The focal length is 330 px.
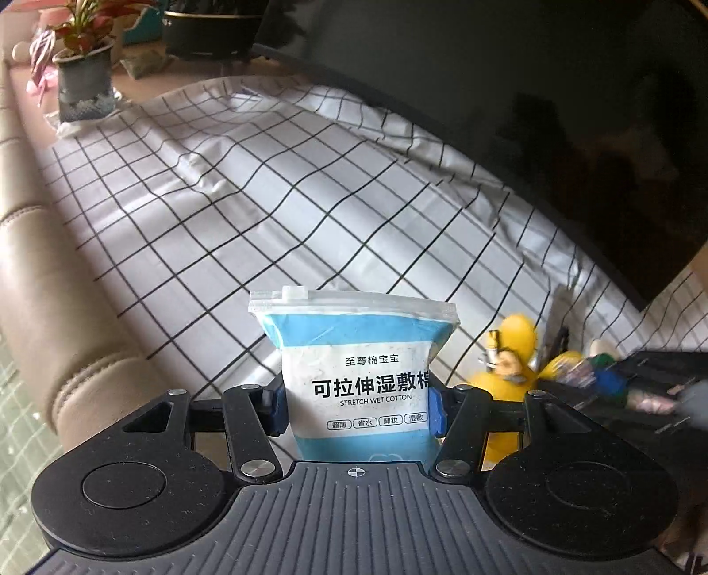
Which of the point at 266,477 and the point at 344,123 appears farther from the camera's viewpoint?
the point at 344,123

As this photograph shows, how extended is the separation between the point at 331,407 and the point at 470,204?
1.227 ft

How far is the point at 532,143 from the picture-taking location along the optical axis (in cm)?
33.6

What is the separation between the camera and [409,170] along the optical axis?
0.373 m

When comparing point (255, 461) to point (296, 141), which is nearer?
point (255, 461)

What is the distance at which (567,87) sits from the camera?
27.3 cm

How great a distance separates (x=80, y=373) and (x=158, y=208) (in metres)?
0.201

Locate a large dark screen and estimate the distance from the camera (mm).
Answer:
[553, 111], 300 mm

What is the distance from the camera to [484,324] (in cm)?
30.9

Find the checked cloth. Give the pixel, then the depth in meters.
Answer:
(266, 199), 0.330 meters

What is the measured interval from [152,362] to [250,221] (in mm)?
170

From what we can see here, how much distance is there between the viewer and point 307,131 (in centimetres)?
37.2

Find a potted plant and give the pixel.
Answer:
(84, 75)

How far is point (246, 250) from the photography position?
0.961ft

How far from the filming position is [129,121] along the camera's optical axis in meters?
0.360

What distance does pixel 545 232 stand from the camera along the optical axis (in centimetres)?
43.7

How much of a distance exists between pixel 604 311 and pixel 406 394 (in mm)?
482

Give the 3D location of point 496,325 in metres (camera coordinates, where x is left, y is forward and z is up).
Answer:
(-0.138, 0.308, -0.033)

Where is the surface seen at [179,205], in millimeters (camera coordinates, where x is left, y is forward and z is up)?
(184, 298, 90)

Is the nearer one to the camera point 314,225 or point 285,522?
point 285,522
